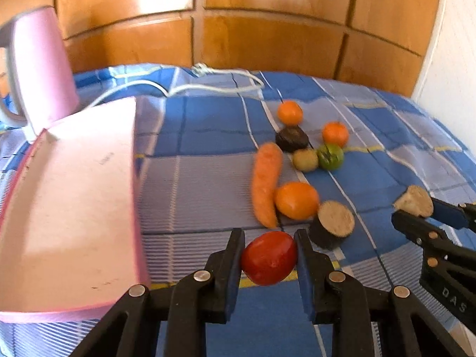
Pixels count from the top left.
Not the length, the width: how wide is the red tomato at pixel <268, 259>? 29 millimeters
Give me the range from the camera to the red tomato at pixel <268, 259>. 96 millimeters
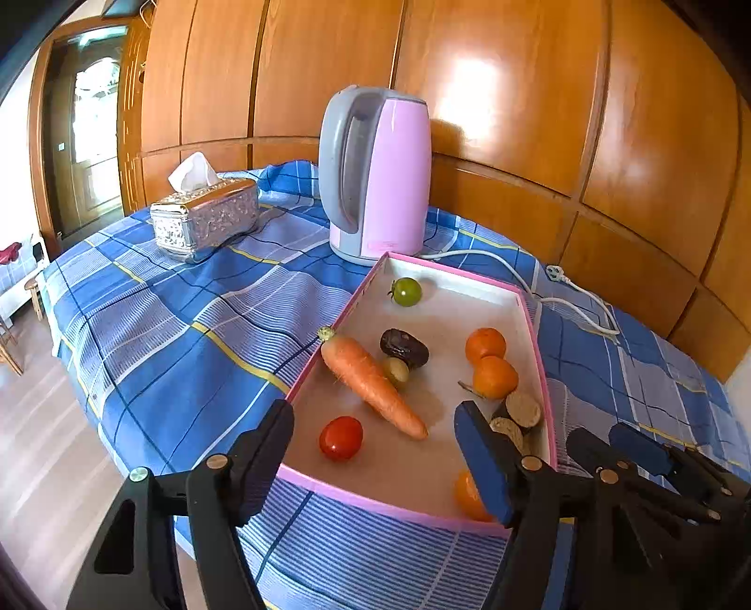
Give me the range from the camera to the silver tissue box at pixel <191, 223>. 326 millimeters
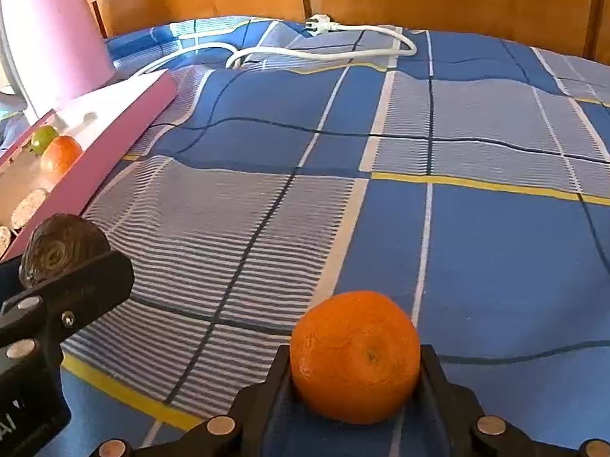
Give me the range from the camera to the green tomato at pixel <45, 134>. 257 millimeters
